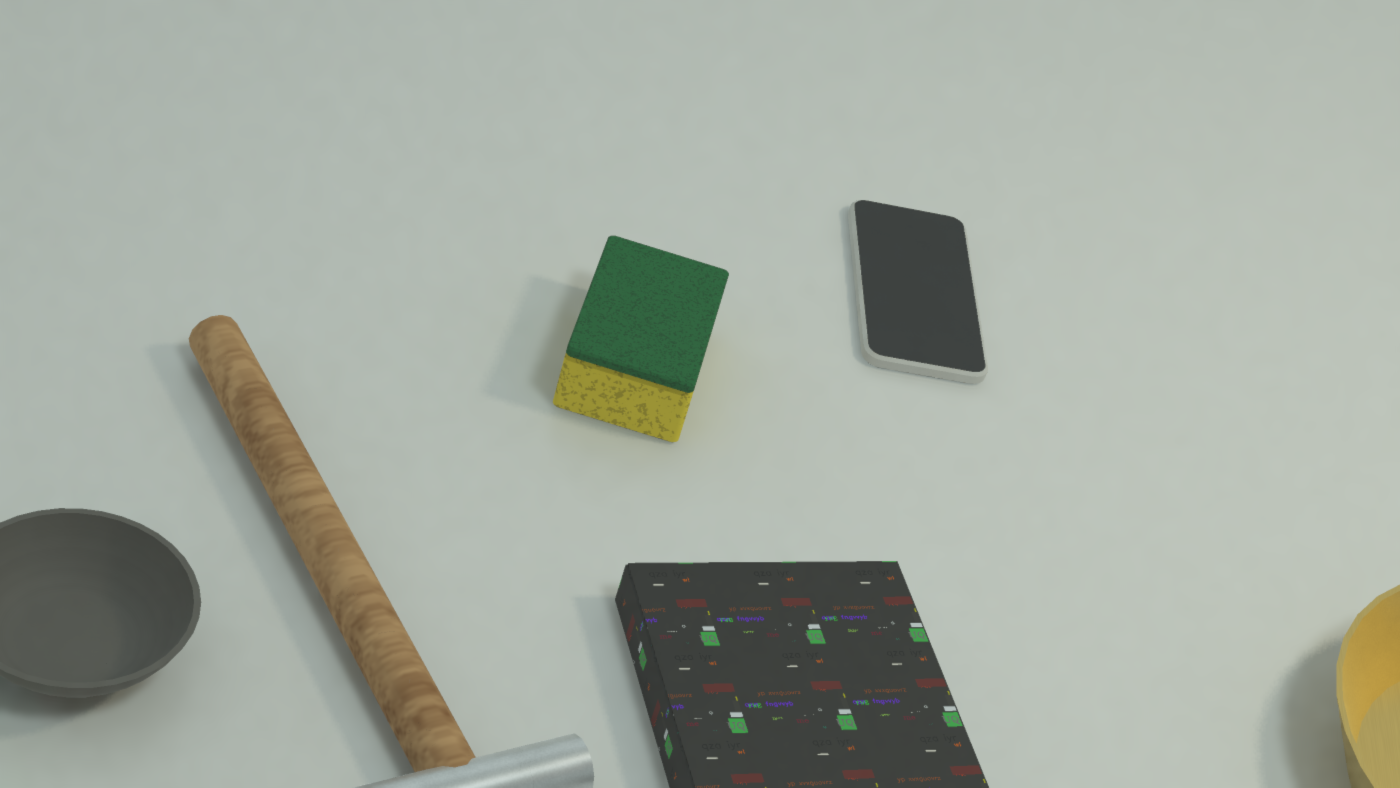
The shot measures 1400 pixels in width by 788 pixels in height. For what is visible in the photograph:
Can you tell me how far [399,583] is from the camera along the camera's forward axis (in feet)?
3.73

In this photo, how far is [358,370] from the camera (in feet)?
4.06

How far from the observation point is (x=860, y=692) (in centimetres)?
111.8

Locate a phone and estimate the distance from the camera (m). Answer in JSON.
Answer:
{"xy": [916, 292], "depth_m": 1.384}

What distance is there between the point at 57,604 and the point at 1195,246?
0.73m

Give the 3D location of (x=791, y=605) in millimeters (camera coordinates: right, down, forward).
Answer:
(42, 97, 1150)

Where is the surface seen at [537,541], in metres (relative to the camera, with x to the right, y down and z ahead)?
(-0.076, 0.069, 1.177)

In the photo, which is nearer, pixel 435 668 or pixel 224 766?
pixel 224 766

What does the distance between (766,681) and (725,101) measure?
49.1cm

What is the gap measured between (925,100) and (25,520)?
684 mm

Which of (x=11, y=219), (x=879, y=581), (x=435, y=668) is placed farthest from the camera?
(x=11, y=219)

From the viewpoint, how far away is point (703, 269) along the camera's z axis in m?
1.30

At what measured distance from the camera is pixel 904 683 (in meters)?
1.13

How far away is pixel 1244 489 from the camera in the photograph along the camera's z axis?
1334mm

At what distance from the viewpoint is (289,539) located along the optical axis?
1.14 meters

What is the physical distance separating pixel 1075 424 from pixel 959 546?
13.4 centimetres

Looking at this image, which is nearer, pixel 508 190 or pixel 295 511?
pixel 295 511

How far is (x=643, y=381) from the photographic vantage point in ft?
4.04
